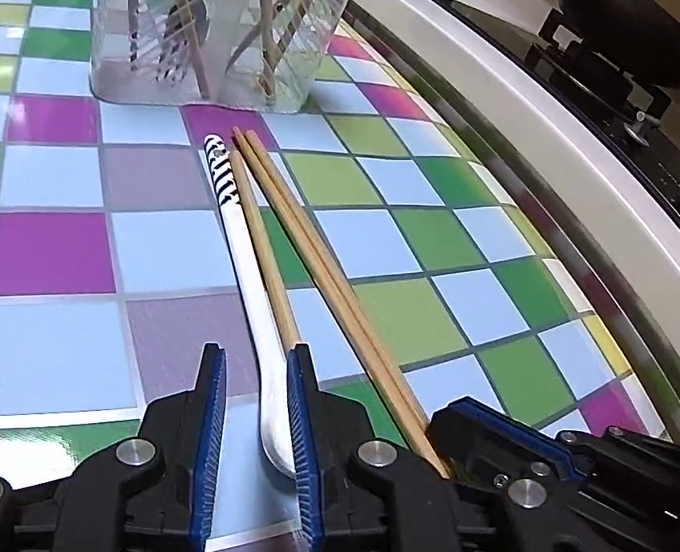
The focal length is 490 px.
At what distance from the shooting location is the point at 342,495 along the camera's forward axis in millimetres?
76

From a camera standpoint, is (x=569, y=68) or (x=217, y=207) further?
(x=569, y=68)

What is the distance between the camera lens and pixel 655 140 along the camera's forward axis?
0.55 metres

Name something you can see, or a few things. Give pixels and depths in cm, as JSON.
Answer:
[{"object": "white spoon", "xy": [250, 275], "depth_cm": 19.7}]

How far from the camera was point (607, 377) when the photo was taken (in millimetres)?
258

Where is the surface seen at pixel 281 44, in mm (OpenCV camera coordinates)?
(-32, -138, 270)

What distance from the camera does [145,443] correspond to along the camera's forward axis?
0.08 metres

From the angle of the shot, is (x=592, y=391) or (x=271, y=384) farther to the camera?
(x=592, y=391)

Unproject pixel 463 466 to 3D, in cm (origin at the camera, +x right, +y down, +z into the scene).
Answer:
(4.5, 6.7, 16.1)

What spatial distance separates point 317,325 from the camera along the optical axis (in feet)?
0.66

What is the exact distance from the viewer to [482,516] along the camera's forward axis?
0.244 ft

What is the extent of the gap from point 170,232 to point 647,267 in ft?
1.01

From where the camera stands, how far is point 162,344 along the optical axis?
0.547 ft

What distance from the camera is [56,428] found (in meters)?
0.13

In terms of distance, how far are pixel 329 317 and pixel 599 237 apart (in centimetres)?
23.9

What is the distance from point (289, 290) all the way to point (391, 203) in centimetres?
10.3

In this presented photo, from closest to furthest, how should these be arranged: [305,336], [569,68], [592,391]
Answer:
[305,336] < [592,391] < [569,68]

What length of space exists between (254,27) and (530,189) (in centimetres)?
25.1
